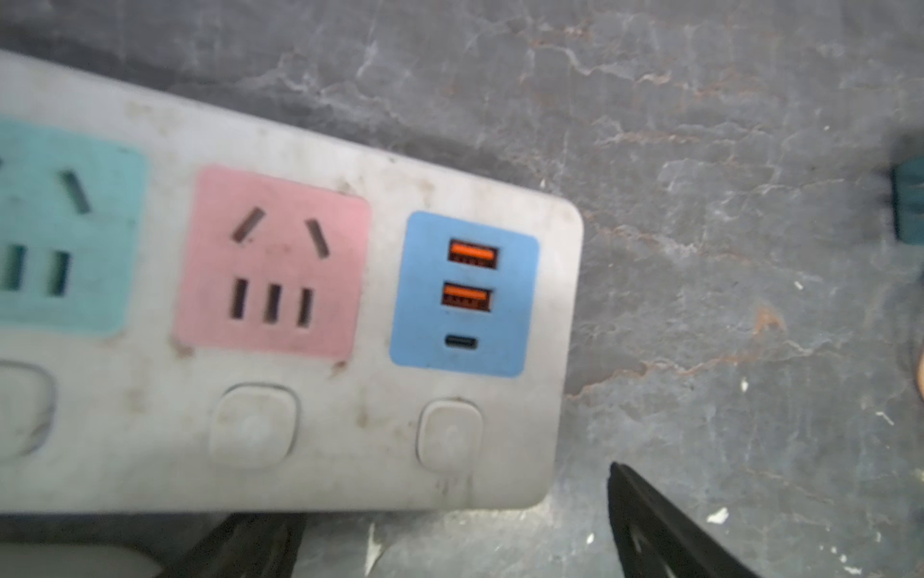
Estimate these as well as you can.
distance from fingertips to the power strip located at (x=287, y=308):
2.6 in
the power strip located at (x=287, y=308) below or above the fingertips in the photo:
above
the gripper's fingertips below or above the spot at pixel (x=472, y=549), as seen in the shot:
above
